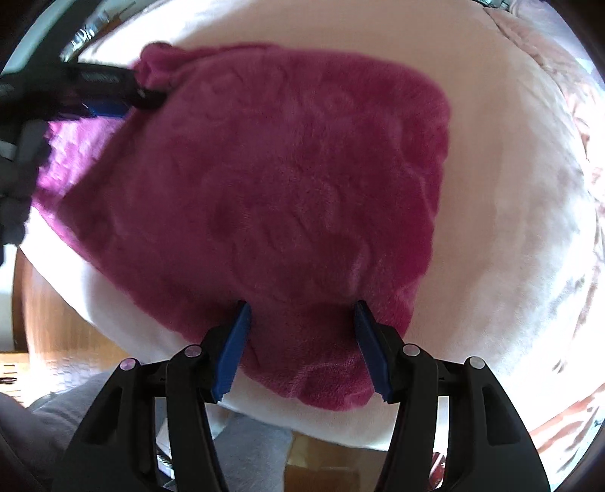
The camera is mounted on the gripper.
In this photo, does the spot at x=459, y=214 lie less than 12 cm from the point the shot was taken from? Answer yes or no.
No.
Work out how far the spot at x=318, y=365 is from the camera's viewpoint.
Maybe 13.2 cm.
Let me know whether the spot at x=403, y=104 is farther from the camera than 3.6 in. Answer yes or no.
Yes.
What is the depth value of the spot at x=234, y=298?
Roughly 14.1 cm from the viewpoint.
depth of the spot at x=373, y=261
Roughly 13.4 cm.
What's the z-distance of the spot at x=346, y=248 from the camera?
Maybe 13.5 cm.
